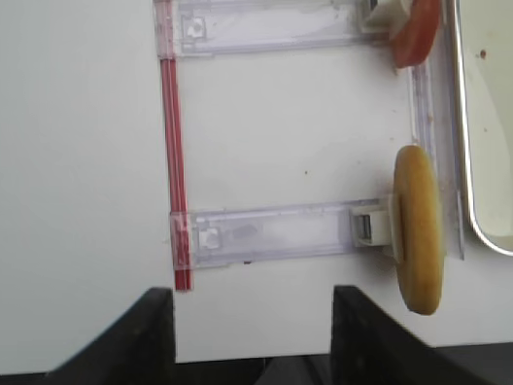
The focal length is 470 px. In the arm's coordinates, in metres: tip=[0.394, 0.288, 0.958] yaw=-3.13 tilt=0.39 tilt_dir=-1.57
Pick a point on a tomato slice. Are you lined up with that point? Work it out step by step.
Tomato slice: pixel (412, 43)
Where the gripper would land: (247, 256)
Error right in the picture ≈ 0.095 m
Error up in the picture ≈ 0.126 m
Picture right, in the arm's axes = (cos(yaw), sin(yaw)) = (cos(-3.13), sin(-3.13)) = (-1.000, -0.012)
Picture up, in the arm's axes = (-sin(yaw), cos(yaw)) = (0.012, -1.000)
Move = error right × picture right + error up × picture up = 0.095 × (-1.000, -0.012) + 0.126 × (0.012, -1.000) = (-0.093, -0.127) m
Target = tip + move = (0.394, 0.288) + (-0.093, -0.127) = (0.301, 0.161) m
Distance to move = √((-0.093)² + (-0.127)²) = 0.157 m
Lined up (within 0.02 m)? 0.157 ≥ 0.02, so no
